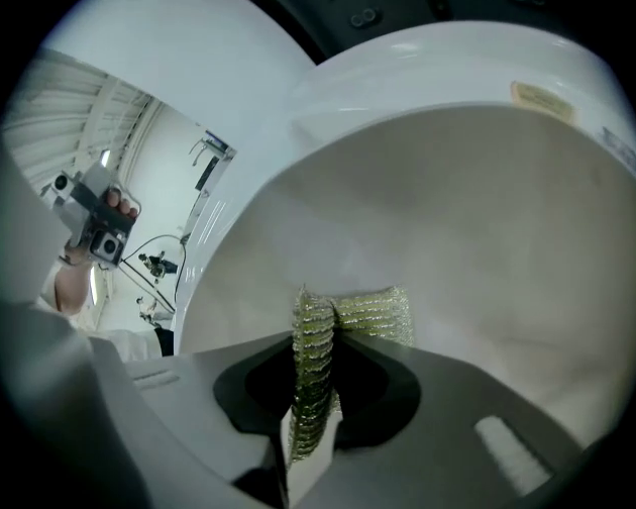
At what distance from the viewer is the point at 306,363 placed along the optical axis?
3.03 inches

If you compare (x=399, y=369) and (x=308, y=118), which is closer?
(x=399, y=369)

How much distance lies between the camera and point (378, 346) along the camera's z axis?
0.238 ft

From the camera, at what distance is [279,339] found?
0.272 ft

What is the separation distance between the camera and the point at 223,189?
0.223 meters

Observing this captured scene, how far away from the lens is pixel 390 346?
7.1 centimetres

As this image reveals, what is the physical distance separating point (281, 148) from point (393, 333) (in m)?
0.256

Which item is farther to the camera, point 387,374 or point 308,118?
point 308,118

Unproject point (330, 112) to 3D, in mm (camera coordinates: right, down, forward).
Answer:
(12, -138, 116)

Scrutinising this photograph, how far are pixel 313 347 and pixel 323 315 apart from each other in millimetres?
20

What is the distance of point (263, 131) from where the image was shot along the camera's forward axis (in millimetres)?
197

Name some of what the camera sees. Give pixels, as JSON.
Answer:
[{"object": "pan", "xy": [471, 189]}, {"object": "mesh scrubber", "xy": [373, 312]}]

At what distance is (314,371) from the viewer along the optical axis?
0.077m

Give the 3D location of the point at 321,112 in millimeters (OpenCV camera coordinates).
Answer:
(3, -145, 122)

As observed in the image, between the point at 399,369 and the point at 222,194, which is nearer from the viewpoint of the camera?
the point at 399,369

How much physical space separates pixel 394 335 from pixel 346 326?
0.124 ft

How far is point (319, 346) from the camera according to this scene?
0.268ft
